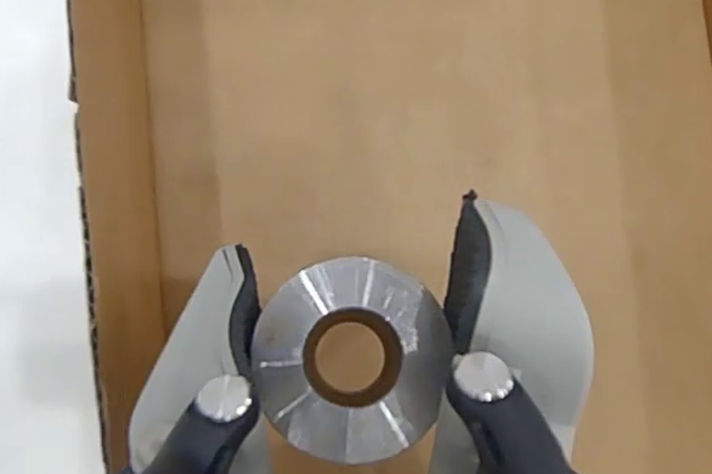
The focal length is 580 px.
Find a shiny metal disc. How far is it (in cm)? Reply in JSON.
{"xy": [365, 425], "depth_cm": 11.0}
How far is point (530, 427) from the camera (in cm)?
8.1
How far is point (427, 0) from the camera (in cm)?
19.4
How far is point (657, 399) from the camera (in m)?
0.20
